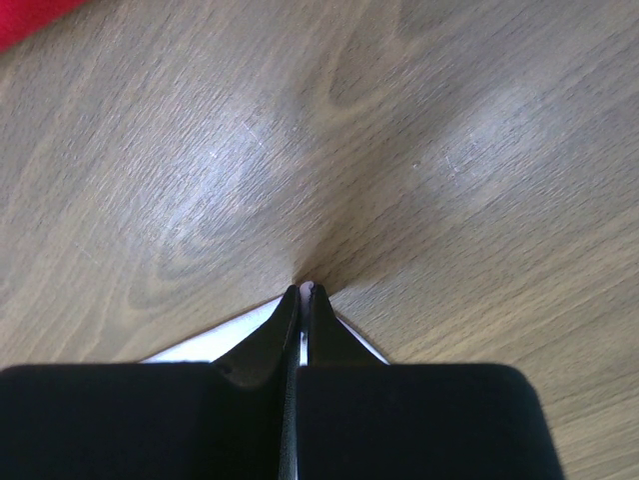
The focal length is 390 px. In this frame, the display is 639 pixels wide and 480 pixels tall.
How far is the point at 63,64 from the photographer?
0.119 meters

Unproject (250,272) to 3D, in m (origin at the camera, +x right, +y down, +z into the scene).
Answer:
(-0.028, 0.012, 0.150)

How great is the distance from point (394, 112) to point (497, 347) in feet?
0.336

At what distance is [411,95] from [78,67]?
4.01 inches

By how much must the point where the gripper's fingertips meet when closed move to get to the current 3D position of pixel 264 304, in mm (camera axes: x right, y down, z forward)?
(-17, 5, 8)

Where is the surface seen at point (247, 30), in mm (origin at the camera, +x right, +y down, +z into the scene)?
(-21, -60, 110)

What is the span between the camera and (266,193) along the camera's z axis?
0.134 m

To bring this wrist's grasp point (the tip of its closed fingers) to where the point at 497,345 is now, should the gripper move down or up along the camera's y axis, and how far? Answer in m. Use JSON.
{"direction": "down", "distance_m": 0.022}

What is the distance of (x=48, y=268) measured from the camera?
15.8 cm

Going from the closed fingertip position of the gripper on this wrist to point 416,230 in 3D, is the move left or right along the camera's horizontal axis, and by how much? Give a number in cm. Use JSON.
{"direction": "right", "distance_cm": 3.9}

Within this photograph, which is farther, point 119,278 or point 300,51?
point 119,278

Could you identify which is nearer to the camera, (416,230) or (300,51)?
(300,51)

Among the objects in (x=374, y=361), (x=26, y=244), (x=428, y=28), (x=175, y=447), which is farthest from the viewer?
(x=26, y=244)

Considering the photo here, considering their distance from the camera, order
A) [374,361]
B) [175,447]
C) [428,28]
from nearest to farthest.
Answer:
[175,447], [374,361], [428,28]

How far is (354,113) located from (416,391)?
100mm

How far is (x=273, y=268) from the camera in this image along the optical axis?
0.148m

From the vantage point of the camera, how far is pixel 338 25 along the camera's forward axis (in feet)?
0.352

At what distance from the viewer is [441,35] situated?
4.19 inches

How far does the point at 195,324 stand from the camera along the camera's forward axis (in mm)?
165

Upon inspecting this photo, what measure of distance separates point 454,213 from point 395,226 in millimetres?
20

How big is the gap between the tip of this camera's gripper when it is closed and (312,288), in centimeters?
0.9

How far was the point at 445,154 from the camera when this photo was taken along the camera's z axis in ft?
0.400

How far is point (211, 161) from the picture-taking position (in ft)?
0.426

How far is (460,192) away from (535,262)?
39mm

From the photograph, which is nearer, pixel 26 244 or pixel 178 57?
pixel 178 57

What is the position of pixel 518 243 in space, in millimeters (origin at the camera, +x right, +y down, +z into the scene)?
(68, 0, 134)

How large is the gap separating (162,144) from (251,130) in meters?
0.031
